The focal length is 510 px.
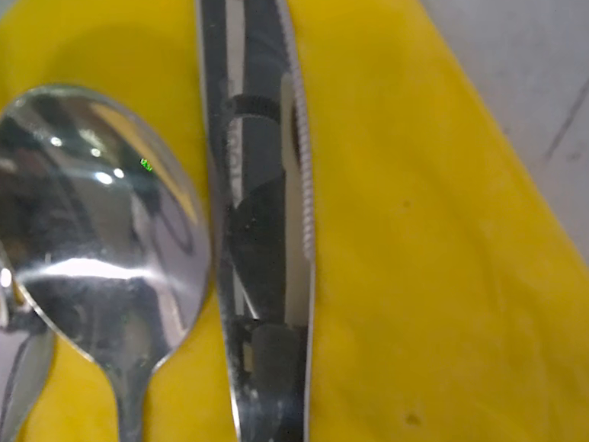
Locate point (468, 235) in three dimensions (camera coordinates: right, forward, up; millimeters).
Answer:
(26, 79, -2)

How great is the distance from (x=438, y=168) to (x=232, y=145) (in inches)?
1.21

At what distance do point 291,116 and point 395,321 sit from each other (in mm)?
34

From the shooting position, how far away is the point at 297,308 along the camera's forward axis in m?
0.08

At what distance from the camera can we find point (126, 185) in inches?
2.80

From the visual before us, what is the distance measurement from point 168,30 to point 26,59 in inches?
0.99

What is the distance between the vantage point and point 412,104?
78 millimetres

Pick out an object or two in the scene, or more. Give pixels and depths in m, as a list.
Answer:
- spoon (104, 233): 0.073 m
- knife (255, 123): 0.076 m

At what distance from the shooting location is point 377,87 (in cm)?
7.8

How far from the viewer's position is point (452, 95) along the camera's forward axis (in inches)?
3.04

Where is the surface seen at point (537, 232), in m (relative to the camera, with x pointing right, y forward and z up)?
(0.036, 0.078, -0.002)

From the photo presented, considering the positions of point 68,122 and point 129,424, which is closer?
point 68,122

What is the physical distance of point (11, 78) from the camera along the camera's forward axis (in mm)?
85

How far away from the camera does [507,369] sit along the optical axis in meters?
0.08

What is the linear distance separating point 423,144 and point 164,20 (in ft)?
0.14

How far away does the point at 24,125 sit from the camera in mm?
70
